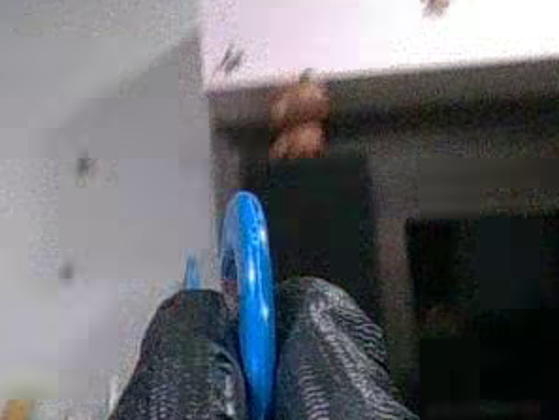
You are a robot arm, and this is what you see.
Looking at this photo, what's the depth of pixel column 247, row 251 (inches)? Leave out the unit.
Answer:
3.4
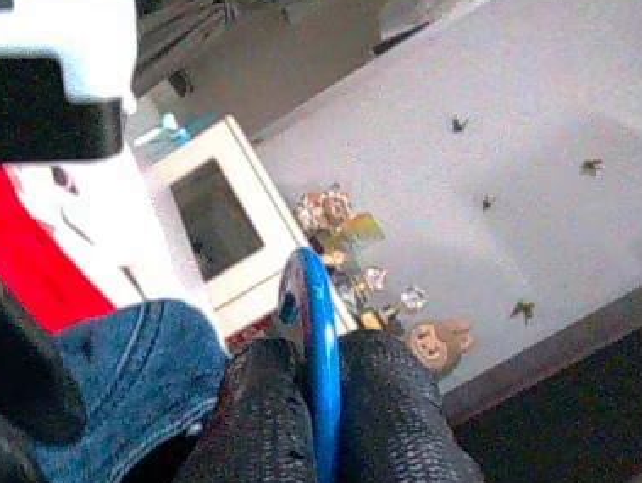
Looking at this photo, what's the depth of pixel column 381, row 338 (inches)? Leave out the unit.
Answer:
3.3
